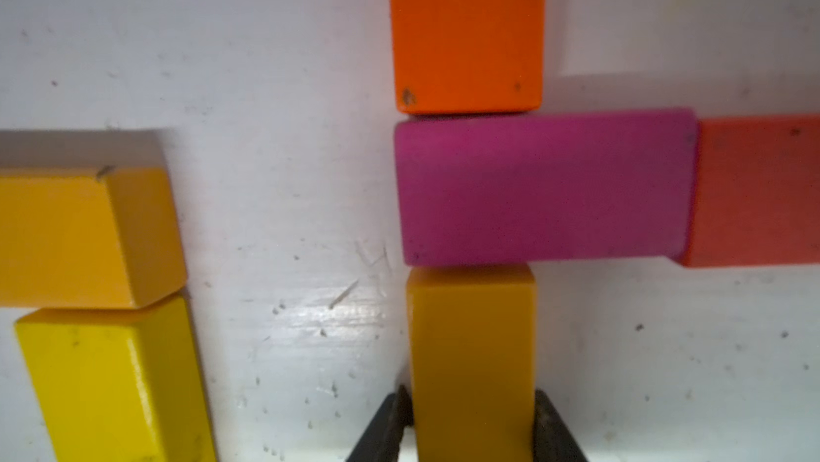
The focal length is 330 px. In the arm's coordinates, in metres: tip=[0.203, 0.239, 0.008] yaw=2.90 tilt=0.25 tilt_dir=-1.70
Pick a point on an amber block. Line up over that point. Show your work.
Amber block: pixel (473, 336)
Going straight down, the gripper lands at: (459, 410)
Gap right in the picture ≈ 0.003 m
Gap up in the picture ≈ 0.031 m
Picture right, in the arm's axes = (cos(yaw), sin(yaw)) = (cos(2.90), sin(2.90)) = (-0.971, 0.239)
Picture up, in the arm's axes = (-sin(yaw), cos(yaw)) = (-0.239, -0.971)
Move = gap right × picture right + gap up × picture up = 0.003 × (-0.971, 0.239) + 0.031 × (-0.239, -0.971) = (-0.010, -0.029) m
New position = tip + move = (0.203, 0.239) + (-0.010, -0.029) = (0.193, 0.210) m
Length of the move = √((-0.010)² + (-0.029)²) = 0.031 m
Lined up already (within 0.02 m)? 0.031 ≥ 0.02, so no
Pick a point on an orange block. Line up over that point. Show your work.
Orange block: pixel (466, 20)
Going straight down, the gripper lands at: (459, 410)
Gap right in the picture ≈ 0.000 m
Gap up in the picture ≈ 0.091 m
Picture right, in the arm's axes = (cos(yaw), sin(yaw)) = (cos(2.90), sin(2.90)) = (-0.971, 0.239)
Picture up, in the arm's axes = (-sin(yaw), cos(yaw)) = (-0.239, -0.971)
Move = gap right × picture right + gap up × picture up = 0.000 × (-0.971, 0.239) + 0.091 × (-0.239, -0.971) = (-0.022, -0.088) m
New position = tip + move = (0.203, 0.239) + (-0.022, -0.088) = (0.181, 0.151) m
Length of the move = √((-0.022)² + (-0.088)²) = 0.091 m
Lined up already (within 0.02 m)? 0.091 ≥ 0.02, so no
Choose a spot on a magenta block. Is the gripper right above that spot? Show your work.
Magenta block: pixel (544, 188)
Going straight down, the gripper lands at: (459, 410)
Gap right in the picture ≈ 0.017 m
Gap up in the picture ≈ 0.061 m
Picture right, in the arm's axes = (cos(yaw), sin(yaw)) = (cos(2.90), sin(2.90)) = (-0.971, 0.239)
Picture up, in the arm's axes = (-sin(yaw), cos(yaw)) = (-0.239, -0.971)
Move = gap right × picture right + gap up × picture up = 0.017 × (-0.971, 0.239) + 0.061 × (-0.239, -0.971) = (-0.031, -0.055) m
New position = tip + move = (0.203, 0.239) + (-0.031, -0.055) = (0.172, 0.184) m
Length of the move = √((-0.031)² + (-0.055)²) = 0.063 m
Lined up (within 0.02 m)? 0.063 ≥ 0.02, so no
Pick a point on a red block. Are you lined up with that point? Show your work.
Red block: pixel (815, 188)
Going straight down, the gripper lands at: (459, 410)
Gap right in the picture ≈ 0.072 m
Gap up in the picture ≈ 0.062 m
Picture right, in the arm's axes = (cos(yaw), sin(yaw)) = (cos(2.90), sin(2.90)) = (-0.971, 0.239)
Picture up, in the arm's axes = (-sin(yaw), cos(yaw)) = (-0.239, -0.971)
Move = gap right × picture right + gap up × picture up = 0.072 × (-0.971, 0.239) + 0.062 × (-0.239, -0.971) = (-0.085, -0.043) m
New position = tip + move = (0.203, 0.239) + (-0.085, -0.043) = (0.118, 0.196) m
Length of the move = √((-0.085)² + (-0.043)²) = 0.095 m
Lined up (within 0.02 m)? 0.095 ≥ 0.02, so no
